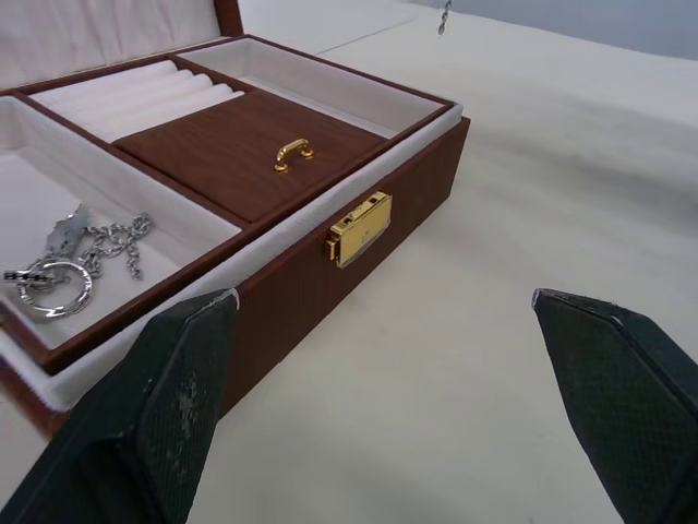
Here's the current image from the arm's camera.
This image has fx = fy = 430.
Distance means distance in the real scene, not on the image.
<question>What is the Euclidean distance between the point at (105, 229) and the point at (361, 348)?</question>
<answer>around 109 millimetres</answer>
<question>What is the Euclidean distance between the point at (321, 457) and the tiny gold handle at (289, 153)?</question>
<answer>around 113 millimetres</answer>
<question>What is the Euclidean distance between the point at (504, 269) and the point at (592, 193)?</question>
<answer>around 116 millimetres</answer>
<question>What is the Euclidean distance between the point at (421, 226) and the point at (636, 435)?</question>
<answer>around 188 millimetres</answer>
